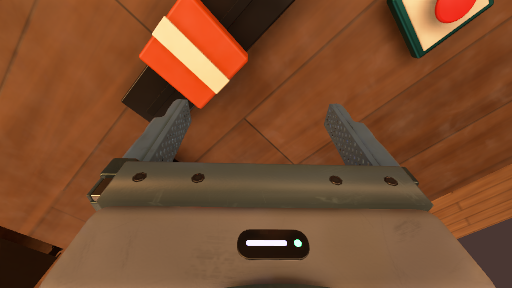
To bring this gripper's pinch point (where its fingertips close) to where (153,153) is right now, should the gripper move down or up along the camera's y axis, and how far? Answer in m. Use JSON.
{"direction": "down", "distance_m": 0.030}

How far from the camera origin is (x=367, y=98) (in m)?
0.314

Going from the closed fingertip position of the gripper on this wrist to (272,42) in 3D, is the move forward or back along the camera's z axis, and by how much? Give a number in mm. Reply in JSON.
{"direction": "forward", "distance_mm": 106}

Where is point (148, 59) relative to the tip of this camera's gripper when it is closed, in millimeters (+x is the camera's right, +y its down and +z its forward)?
(-124, -70, 63)

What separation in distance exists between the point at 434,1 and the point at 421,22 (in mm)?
21

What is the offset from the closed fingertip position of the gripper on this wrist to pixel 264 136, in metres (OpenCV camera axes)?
(0.012, 0.013, 0.184)

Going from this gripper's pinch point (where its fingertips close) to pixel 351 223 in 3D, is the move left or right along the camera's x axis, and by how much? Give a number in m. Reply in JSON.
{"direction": "right", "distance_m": 0.026}

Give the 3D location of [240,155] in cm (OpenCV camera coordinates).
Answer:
(-2.9, 2.1, 36.6)

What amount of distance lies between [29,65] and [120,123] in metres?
0.128

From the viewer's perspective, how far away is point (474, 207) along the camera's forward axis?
65.25 inches

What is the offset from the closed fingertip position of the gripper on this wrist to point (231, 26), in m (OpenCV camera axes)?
(-0.032, -0.117, 0.079)

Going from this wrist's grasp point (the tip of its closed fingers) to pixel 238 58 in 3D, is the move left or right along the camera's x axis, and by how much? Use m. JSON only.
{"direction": "left", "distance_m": 0.022}

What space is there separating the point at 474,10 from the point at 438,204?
6.461ft

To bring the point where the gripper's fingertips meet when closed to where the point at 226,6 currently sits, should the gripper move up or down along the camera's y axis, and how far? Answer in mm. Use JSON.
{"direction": "up", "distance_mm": 134}

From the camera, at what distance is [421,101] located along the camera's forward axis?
12.57 inches

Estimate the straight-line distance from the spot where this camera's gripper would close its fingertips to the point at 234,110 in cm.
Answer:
16.3

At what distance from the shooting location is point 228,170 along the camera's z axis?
0.247 feet

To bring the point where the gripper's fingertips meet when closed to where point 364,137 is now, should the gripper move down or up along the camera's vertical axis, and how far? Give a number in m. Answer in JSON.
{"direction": "down", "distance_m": 0.022}

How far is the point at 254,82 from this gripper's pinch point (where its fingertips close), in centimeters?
14.9

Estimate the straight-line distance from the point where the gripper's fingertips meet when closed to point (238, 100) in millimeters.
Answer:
157
